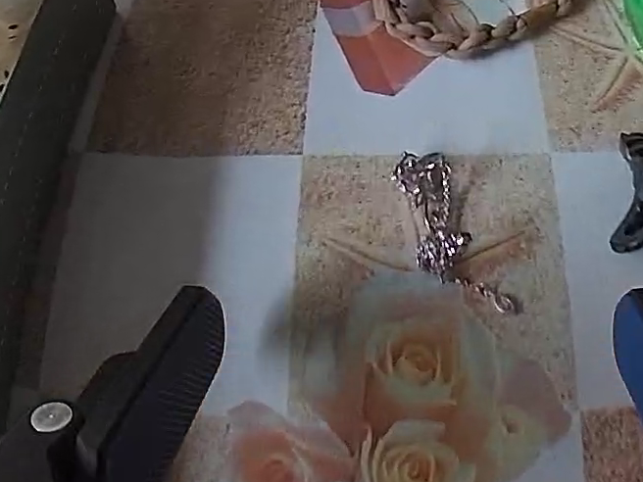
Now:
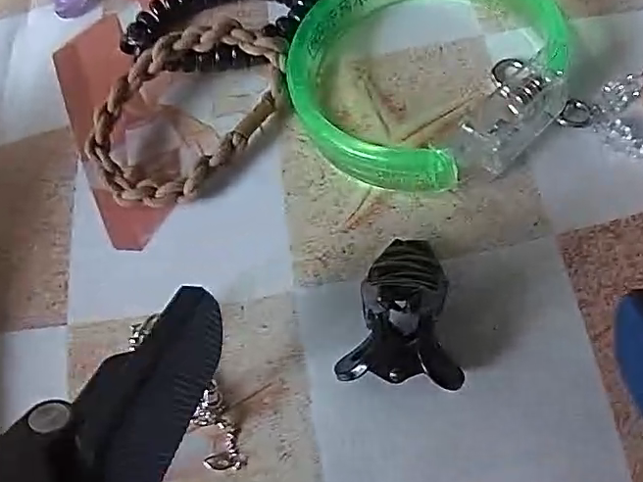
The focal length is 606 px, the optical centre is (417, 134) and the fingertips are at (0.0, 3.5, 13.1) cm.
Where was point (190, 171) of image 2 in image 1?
[470, 34]
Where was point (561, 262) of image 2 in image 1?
out of view
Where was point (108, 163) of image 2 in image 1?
[398, 9]
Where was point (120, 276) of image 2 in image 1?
[365, 116]
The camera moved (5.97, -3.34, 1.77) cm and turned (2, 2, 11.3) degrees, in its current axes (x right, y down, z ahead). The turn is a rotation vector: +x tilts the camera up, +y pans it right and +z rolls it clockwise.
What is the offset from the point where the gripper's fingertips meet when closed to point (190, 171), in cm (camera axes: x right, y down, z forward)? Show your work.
Same point in image 1: (470, 34)
Lens distortion: small
With the camera's turn undone = (470, 34) rotated by (-2, -2, -11.3) degrees = (430, 49)
Disparity in x = 430 - 190 = 240 px
Pixels from centre = 430 - 417 = 13 px
Depth = (focal length × move right - pixels from centre × move ahead) / disparity = (606 × 5.97 - 13 × 1.77) / 240 = (3617.82 - 23.01) / 240 = 3594.81 / 240 = 15.0 cm
Right of the camera ≈ -5.9 cm
Down from the camera ≈ 1.0 cm
From the fingertips = (right, down, depth) - fingertips = (-5.9, 1.0, 15.0) - (0.0, 3.5, 13.1) = (-5.9, -2.5, 1.9) cm
Would the fingertips close on that exact spot? no
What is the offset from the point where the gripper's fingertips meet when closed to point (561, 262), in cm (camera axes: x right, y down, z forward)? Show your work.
Same point in image 1: out of view, so can't triangulate
Estimated depth ≈ 14.0 cm
Right of the camera ≈ 3.4 cm
Down from the camera ≈ 3.1 cm
From the fingertips = (right, down, depth) - fingertips = (3.4, 3.1, 14.0) - (0.0, 3.5, 13.1) = (3.4, -0.4, 0.9) cm
Would the fingertips close on that exact spot? maybe
